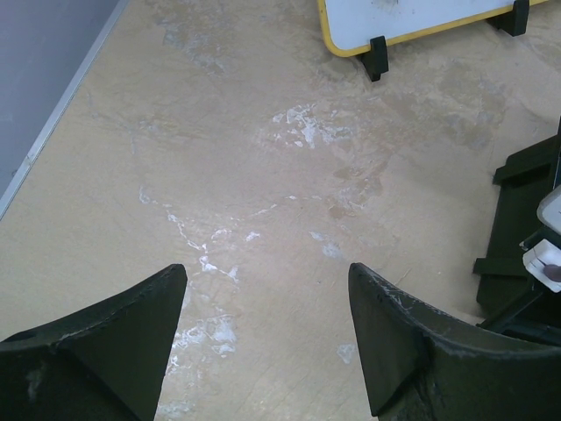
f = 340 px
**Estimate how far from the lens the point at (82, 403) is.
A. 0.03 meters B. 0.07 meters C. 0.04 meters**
B

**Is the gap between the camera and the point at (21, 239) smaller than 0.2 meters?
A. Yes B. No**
B

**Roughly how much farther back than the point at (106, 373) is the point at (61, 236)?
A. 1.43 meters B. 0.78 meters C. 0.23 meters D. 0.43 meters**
C

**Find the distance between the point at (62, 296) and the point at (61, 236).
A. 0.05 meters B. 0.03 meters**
A

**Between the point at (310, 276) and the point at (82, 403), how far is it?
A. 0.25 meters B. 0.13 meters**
A

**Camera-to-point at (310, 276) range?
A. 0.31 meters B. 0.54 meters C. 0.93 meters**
A

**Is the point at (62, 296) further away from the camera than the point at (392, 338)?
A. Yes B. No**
A

